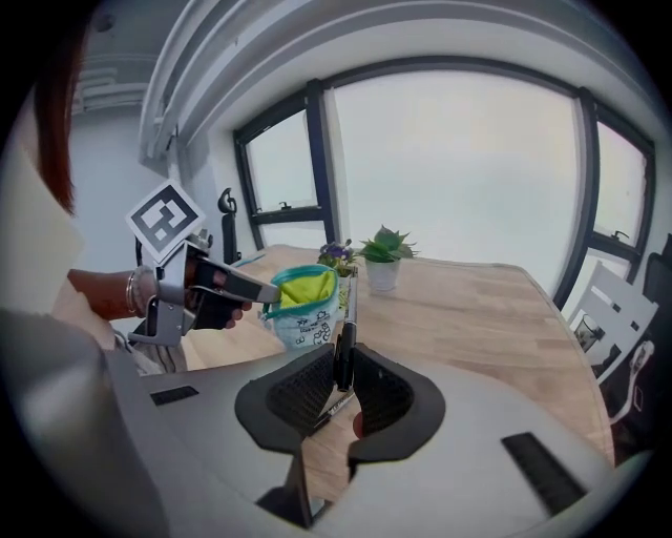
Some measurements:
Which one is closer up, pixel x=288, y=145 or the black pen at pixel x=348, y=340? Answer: the black pen at pixel x=348, y=340
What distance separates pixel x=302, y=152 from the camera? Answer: about 96.7 centimeters
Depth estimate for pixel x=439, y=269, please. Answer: about 51.6 centimeters
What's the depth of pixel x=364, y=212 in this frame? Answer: about 102.2 centimeters
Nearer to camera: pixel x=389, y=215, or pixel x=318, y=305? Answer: pixel x=318, y=305
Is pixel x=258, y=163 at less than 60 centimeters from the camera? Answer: no
